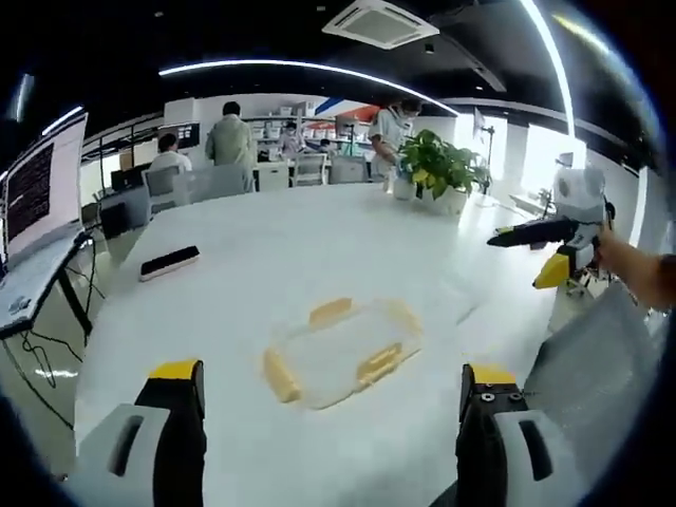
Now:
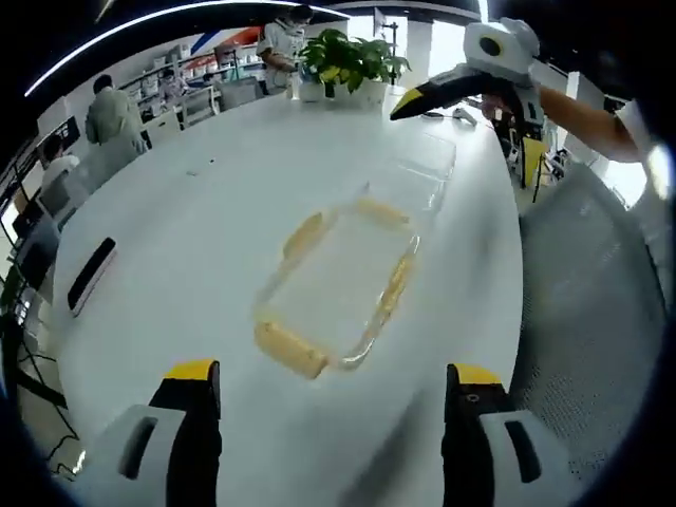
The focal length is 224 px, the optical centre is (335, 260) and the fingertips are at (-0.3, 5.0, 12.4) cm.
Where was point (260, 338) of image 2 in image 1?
[263, 361]
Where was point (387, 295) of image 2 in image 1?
[362, 370]
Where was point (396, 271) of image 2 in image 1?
[378, 356]
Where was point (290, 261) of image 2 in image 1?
[313, 326]
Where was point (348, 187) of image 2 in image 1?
[392, 288]
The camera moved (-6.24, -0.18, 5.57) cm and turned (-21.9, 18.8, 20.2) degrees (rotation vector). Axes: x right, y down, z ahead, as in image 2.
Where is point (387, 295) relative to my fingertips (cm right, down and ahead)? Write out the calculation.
Match in image 1: (362, 370)
Lens distortion: too large to triangulate
Depth ≈ 19.5 cm
Right of the camera = (x − centre x) × depth ÷ focal length = (387 − 335) × 19.5 ÷ 224 = 4.5 cm
Down from the camera = (y − centre y) × depth ÷ focal length = (295 − 260) × 19.5 ÷ 224 = 3.0 cm
From the fingertips = (right, down, depth) − fingertips = (4.5, 3.0, 19.5) − (-0.3, 5.0, 12.4) = (4.8, -2.0, 7.1) cm
Between the fingers? no
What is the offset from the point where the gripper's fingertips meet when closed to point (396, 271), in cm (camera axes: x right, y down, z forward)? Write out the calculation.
Match in image 1: (378, 356)
Lens distortion: too large to triangulate
Depth ≈ 21.0 cm
Right of the camera ≈ 5.9 cm
Down from the camera ≈ 1.1 cm
From the fingertips = (right, down, depth) − fingertips = (5.9, 1.1, 21.0) − (-0.3, 5.0, 12.4) = (6.2, -3.9, 8.6) cm
Between the fingers? no
